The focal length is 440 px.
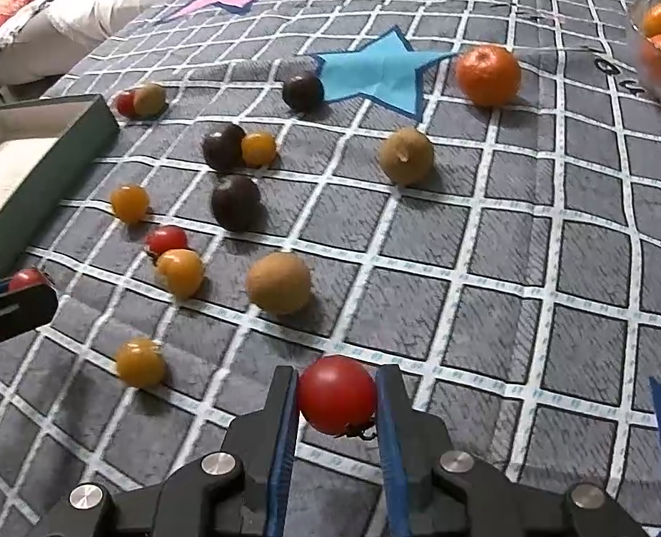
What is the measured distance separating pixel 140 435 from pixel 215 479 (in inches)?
4.48

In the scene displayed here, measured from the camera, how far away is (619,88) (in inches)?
9.14

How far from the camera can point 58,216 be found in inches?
10.28

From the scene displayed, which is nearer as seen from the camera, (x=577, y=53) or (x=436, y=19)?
(x=577, y=53)

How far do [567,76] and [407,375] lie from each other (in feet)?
0.755

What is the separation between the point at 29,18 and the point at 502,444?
2.300 m

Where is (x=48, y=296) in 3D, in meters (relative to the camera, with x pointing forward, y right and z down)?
(0.166, -0.125, 0.012)

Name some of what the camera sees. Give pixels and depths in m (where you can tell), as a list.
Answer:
- white floor (10, 183)
- orange (488, 76): 0.217 m

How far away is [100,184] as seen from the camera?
26.7 centimetres

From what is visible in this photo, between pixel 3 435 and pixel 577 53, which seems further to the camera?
pixel 577 53

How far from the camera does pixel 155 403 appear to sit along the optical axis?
169 mm

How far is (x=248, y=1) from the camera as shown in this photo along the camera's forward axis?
42.7 cm

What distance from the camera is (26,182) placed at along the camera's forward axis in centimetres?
23.8

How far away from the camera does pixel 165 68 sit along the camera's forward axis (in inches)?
14.16

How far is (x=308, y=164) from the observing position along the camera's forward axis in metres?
0.234

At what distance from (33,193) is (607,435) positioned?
341 millimetres

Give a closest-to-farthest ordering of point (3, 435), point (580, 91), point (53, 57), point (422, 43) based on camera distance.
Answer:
point (3, 435), point (580, 91), point (422, 43), point (53, 57)

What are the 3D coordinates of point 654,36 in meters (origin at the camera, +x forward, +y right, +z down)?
(0.207, 0.221, -0.159)
